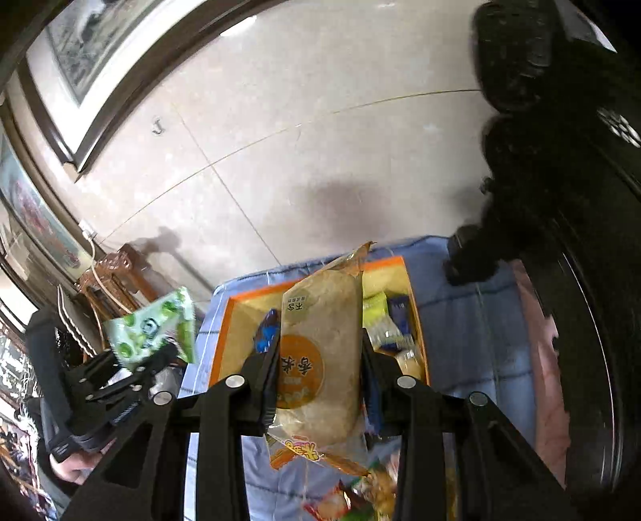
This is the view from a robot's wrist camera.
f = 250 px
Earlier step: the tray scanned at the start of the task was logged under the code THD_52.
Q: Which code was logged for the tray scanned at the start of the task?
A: THD_52
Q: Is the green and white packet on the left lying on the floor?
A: No, a gripper is holding it
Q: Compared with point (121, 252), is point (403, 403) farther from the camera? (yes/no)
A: No.
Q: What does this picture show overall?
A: A black gripper holds a packaged snack above a box of wrapped items on a blue cloth, while another gripper on the left holds a green and white packet.
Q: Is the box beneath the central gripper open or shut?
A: Open
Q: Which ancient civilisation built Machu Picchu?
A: The Inca
